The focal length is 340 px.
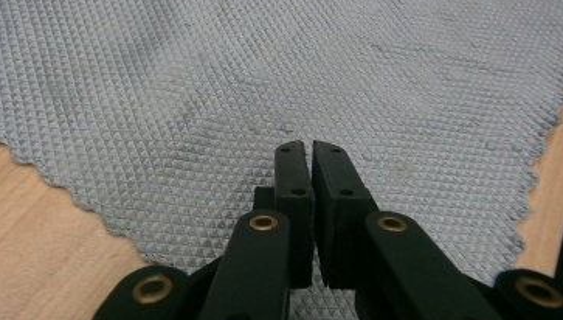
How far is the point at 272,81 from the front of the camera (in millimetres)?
161

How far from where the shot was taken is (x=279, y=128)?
0.499 ft

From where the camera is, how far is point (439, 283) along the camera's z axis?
2.18 inches

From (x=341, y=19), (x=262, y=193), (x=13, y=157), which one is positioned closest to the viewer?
(x=262, y=193)

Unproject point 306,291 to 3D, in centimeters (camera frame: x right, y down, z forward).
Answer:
(0.8, 4.0, 10.5)

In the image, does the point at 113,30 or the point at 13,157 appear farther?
the point at 113,30

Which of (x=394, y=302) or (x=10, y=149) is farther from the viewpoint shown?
(x=10, y=149)

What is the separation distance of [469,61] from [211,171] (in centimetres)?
15.2

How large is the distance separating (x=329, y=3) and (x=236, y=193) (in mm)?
124

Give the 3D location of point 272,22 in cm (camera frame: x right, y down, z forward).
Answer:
(-0.5, -7.3, 17.7)

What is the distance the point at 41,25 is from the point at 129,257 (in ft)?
0.395

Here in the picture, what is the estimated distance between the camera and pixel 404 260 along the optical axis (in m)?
0.061

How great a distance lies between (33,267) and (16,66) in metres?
0.091

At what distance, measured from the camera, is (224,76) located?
0.516 ft

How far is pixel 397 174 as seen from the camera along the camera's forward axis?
0.150 meters

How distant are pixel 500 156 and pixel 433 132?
0.032 metres

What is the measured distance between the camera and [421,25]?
0.628ft

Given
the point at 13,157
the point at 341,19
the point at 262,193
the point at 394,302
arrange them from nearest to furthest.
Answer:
the point at 394,302 → the point at 262,193 → the point at 13,157 → the point at 341,19

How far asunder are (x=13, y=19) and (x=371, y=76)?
0.576ft

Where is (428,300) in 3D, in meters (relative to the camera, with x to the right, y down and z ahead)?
(0.023, 0.021, 0.052)

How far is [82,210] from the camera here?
4.94 inches

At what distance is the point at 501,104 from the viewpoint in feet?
0.572

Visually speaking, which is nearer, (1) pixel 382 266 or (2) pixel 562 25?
(1) pixel 382 266
